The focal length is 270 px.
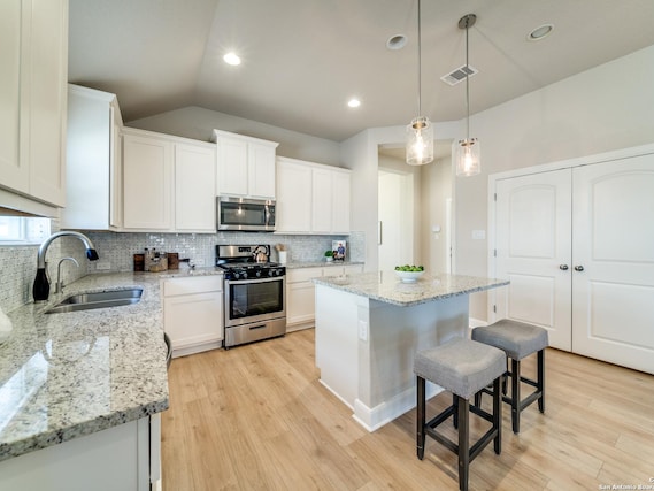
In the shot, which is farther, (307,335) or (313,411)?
(307,335)

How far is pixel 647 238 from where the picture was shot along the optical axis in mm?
2393

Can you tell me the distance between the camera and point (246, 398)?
6.98ft

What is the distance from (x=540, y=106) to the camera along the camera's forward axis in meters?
2.99

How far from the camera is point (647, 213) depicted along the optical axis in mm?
2389

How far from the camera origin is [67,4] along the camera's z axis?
111cm

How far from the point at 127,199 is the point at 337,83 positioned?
2.50 meters

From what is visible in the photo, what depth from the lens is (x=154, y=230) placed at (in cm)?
292

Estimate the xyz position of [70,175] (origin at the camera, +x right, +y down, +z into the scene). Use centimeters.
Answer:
(-197, -54, 210)

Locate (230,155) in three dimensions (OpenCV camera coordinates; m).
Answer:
(-1.17, -1.09, 3.28)

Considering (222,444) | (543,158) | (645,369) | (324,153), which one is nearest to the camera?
(222,444)

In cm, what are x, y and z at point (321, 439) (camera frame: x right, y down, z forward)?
(-3, 122, 169)

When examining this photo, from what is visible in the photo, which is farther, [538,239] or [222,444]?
[538,239]

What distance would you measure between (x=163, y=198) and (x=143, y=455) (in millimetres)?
2877

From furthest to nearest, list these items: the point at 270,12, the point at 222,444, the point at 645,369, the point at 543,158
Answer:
the point at 543,158, the point at 645,369, the point at 270,12, the point at 222,444

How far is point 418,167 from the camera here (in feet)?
18.5

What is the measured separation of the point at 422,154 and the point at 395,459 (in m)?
2.02

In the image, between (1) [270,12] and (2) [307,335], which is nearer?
(1) [270,12]

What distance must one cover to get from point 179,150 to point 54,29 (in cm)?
217

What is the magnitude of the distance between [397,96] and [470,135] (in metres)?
1.29

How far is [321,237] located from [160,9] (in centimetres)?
316

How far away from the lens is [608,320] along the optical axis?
261 centimetres

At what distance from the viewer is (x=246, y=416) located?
1.92m
